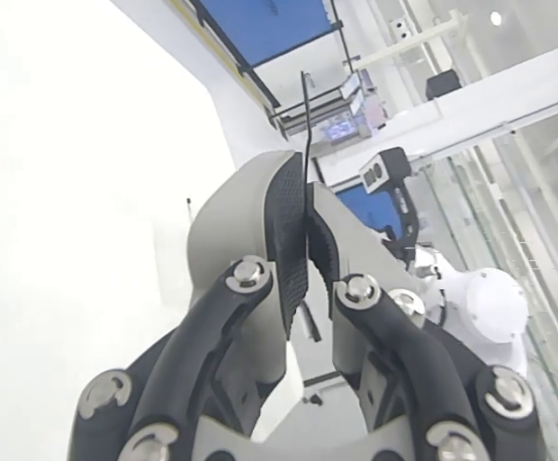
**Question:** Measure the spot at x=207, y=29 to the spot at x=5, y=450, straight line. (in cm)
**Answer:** about 238.5 centimetres

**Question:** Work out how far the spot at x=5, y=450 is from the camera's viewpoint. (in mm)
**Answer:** about 250 millimetres

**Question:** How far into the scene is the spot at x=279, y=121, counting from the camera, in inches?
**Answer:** about 125.8 inches

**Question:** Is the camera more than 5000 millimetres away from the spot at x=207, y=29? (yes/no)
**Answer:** no

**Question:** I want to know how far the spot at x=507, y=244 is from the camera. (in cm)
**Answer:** about 477.0 centimetres

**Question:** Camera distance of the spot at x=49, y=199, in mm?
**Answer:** about 319 millimetres

